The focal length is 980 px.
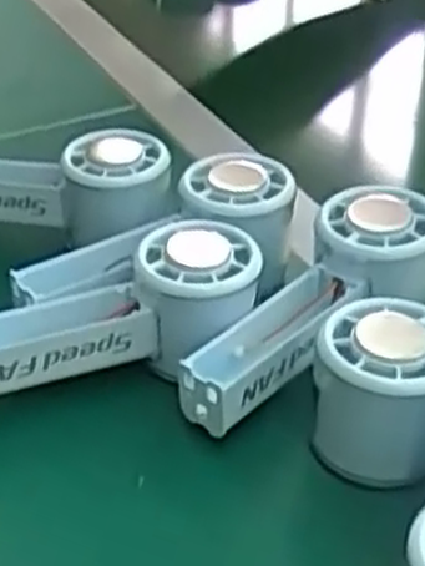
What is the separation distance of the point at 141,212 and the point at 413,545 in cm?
24.8

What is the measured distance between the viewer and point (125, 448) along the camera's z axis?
1.388 feet

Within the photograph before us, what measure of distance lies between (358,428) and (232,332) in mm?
69

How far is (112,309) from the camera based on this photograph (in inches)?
17.55

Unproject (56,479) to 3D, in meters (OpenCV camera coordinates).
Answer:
(-0.069, 0.087, 0.428)

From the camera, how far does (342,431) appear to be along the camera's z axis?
1.376ft

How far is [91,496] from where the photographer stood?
42.2 centimetres

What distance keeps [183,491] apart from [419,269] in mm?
146

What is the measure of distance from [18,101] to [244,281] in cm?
38.8

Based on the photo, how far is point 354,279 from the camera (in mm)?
460

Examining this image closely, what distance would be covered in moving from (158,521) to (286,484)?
0.183 feet

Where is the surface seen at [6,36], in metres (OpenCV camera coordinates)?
(-0.170, -0.203, 0.807)

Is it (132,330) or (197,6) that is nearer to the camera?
(132,330)

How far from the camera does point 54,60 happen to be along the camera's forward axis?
2.500 ft

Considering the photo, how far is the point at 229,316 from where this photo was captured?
440mm

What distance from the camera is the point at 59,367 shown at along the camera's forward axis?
434 mm

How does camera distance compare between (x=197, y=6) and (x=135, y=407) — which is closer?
(x=135, y=407)

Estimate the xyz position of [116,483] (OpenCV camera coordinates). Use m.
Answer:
(-0.041, 0.085, 0.415)

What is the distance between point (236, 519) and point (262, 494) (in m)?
0.015

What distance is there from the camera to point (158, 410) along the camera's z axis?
1.447 ft
